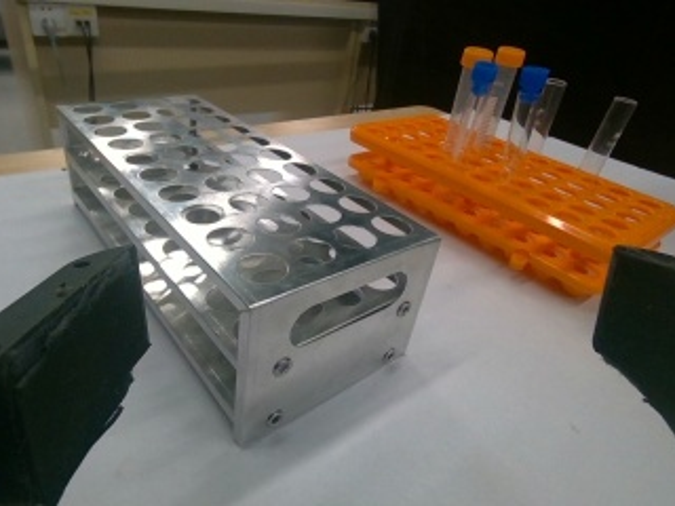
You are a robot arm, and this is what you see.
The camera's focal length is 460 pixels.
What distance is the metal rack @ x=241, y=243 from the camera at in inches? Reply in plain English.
7.1 in, roughly.

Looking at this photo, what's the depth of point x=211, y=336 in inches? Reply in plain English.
The depth is 6.9 in.

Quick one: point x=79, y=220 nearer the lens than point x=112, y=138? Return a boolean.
false

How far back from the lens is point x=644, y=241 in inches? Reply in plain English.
Somewhere near 11.7 in.

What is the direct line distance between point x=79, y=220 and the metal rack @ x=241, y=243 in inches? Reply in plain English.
Approximately 7.7 in.

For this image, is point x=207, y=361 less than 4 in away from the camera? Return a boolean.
false

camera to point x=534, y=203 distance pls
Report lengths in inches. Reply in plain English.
Point x=534, y=203 sits about 12.9 in away.

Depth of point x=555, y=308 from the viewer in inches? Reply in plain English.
Looks like 11.9 in.

